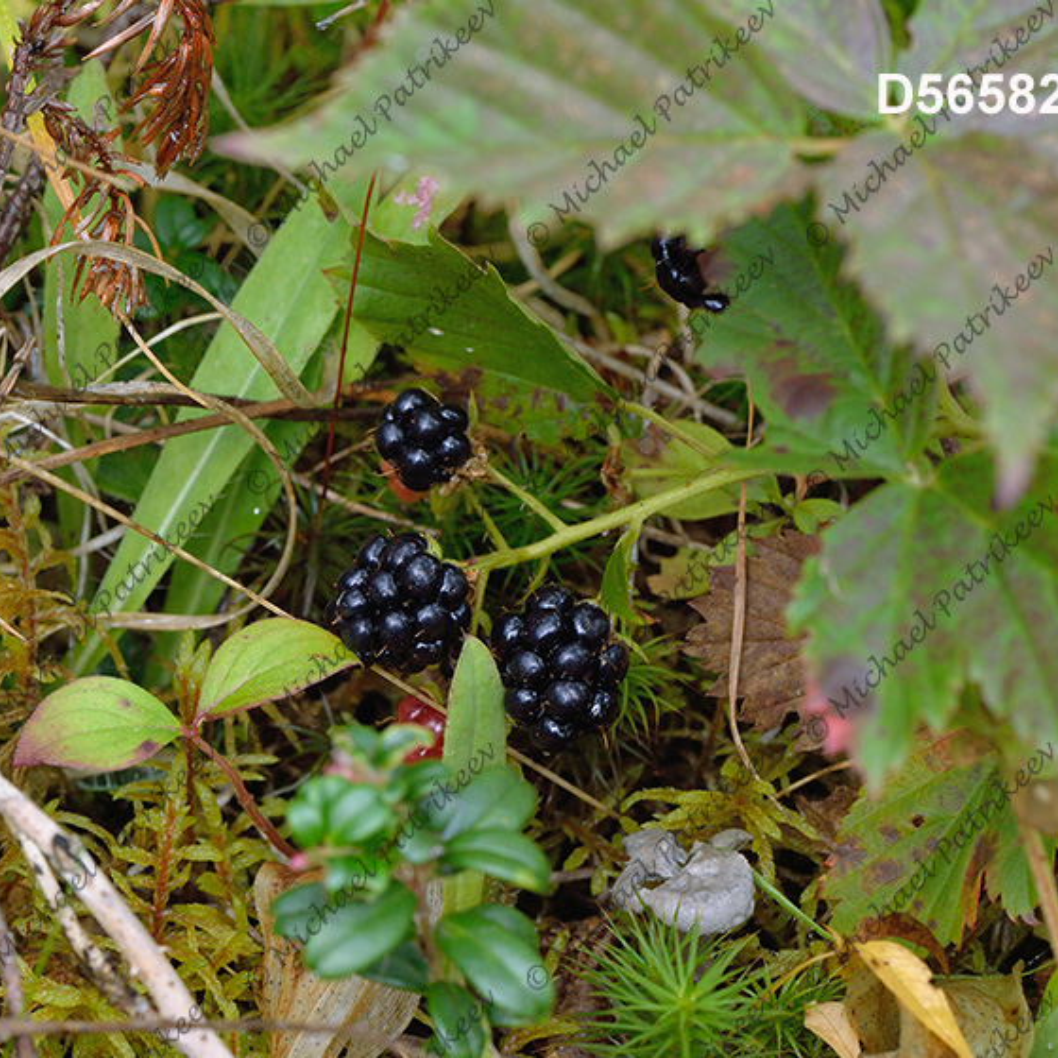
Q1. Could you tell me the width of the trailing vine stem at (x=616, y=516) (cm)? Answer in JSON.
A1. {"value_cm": 0.2}

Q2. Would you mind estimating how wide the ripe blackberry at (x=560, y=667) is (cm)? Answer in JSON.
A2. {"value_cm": 1.4}

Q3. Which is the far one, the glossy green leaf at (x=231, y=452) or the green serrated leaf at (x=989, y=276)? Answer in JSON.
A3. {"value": "glossy green leaf"}

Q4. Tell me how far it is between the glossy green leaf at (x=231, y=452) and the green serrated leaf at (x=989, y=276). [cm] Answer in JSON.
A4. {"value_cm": 11.3}

